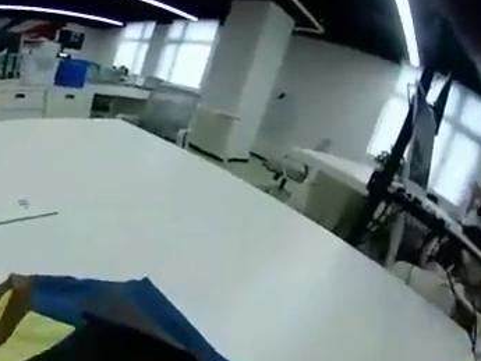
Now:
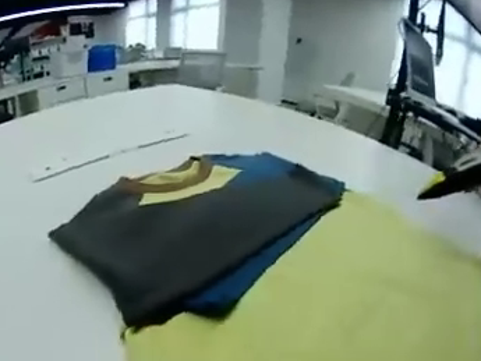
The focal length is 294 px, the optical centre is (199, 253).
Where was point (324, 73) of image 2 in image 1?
[300, 134]
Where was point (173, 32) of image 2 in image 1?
[161, 62]
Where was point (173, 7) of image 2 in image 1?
[168, 37]
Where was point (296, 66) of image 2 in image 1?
[273, 121]
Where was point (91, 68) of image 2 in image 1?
[57, 81]
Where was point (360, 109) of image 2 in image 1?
[332, 179]
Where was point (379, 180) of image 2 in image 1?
[341, 346]
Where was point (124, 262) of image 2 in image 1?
out of view
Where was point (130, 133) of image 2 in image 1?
out of view
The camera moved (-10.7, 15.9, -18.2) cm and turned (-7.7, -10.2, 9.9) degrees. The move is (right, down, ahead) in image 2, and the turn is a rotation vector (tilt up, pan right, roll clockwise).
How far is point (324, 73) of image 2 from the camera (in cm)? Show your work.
Match in image 1: (300, 134)
Lens distortion: too large to triangulate
Depth ≈ 389.4 cm
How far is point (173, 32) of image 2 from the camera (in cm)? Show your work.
Match in image 1: (161, 62)
Lens distortion: too large to triangulate
Depth ≈ 495.7 cm
